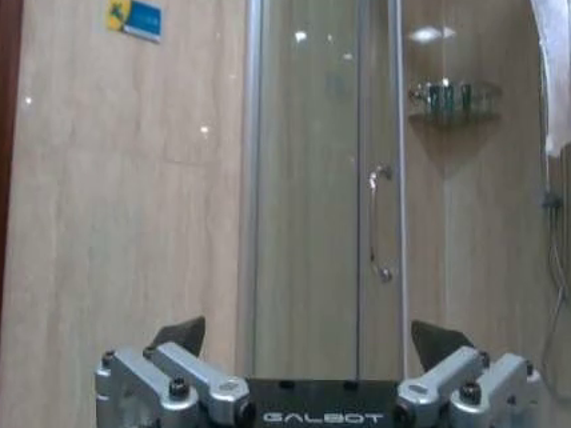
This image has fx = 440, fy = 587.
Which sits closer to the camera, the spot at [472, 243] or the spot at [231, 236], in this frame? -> The spot at [231, 236].
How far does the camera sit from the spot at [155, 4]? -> 98.9 cm.
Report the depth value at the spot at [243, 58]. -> 111.5 cm.
